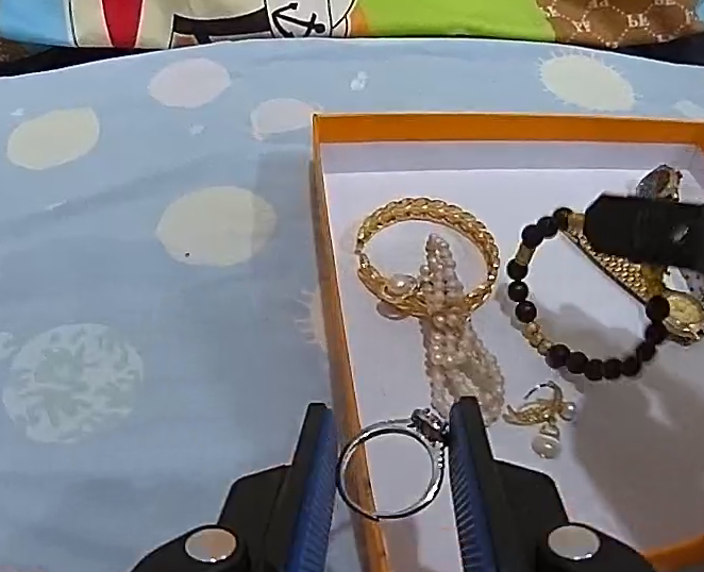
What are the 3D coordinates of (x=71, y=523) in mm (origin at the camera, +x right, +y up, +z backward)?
(-85, -72, -176)

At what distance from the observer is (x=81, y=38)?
399mm

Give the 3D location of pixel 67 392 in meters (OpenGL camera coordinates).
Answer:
(-0.098, -0.037, -0.208)

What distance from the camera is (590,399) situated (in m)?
0.215

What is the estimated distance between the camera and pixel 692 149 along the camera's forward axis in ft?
1.009

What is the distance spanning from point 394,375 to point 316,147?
0.098m

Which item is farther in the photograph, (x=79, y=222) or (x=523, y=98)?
(x=523, y=98)

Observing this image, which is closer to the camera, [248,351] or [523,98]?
[248,351]

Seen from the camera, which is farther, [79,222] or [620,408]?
[79,222]

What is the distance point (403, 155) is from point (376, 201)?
29mm

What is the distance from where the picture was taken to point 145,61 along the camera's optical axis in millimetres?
360

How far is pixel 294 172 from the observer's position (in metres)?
0.295

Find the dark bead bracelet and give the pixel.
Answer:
[587,305]

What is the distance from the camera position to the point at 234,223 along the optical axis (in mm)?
268

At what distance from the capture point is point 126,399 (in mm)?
208

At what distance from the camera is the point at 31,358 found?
8.48 inches

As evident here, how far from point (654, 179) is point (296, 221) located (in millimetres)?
173

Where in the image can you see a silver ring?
(390,472)

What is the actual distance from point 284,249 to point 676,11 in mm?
399
